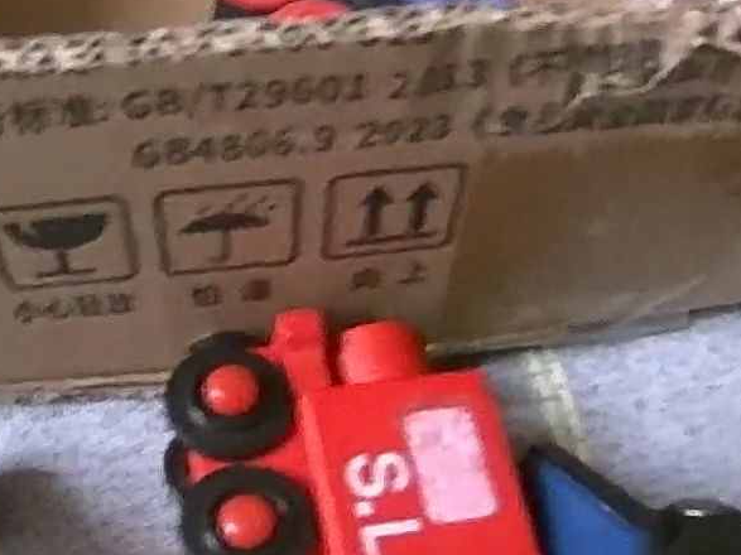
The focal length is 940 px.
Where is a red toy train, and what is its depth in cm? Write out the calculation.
Pixel: (345, 481)
Endpoints: (180, 515), (506, 446)
Size in the image = sqrt((506 - 180)**2 + (515 - 446)**2) = 333 px
Real size ~ 4.8 cm
Distance = focal length * real size / size in the image = 940 * 4.8 / 333 = 13.5 cm
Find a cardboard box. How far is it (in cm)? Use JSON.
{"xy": [44, 174], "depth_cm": 12.0}
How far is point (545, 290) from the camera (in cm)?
15.5
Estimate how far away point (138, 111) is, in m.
0.114
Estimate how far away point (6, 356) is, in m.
0.151
